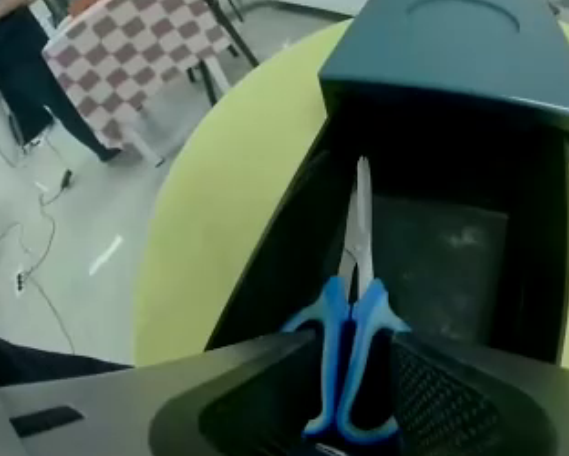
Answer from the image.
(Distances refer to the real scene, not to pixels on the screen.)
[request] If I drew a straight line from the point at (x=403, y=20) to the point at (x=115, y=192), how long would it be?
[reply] Approx. 1.7 meters
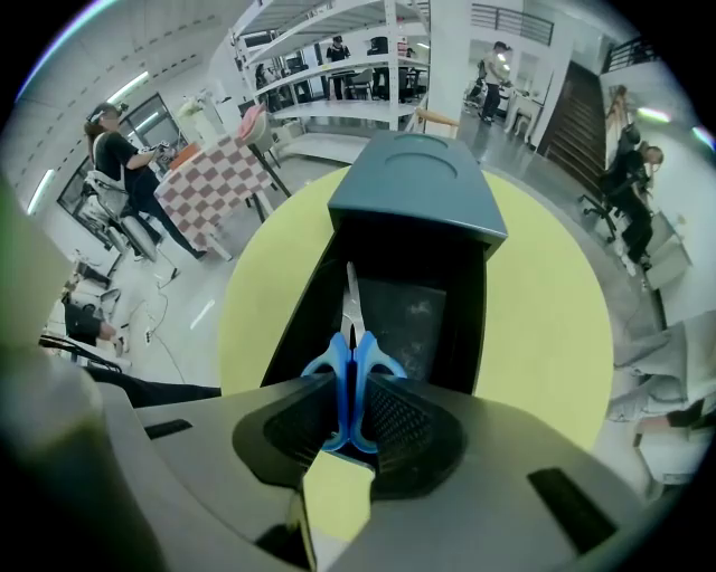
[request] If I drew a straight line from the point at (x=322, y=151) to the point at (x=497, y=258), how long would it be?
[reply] Approx. 2.0 meters
